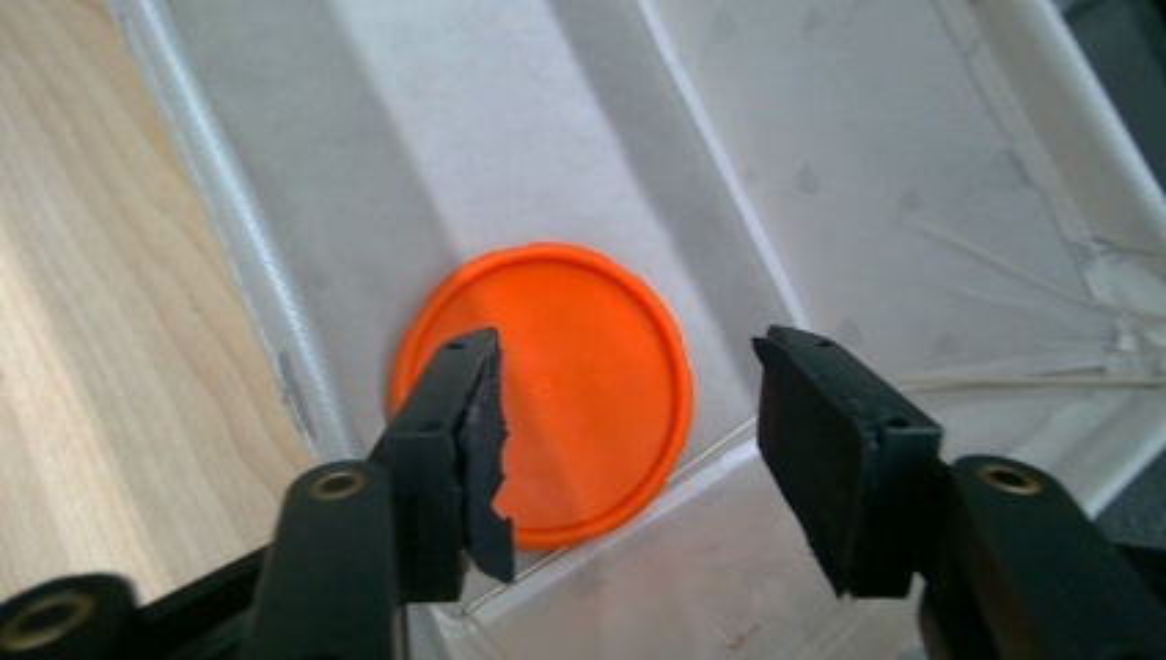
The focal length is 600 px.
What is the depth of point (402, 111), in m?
0.324
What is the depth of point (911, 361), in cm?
32.1
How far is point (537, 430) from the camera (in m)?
0.310
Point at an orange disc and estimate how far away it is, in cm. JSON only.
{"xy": [598, 380], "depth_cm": 32.5}
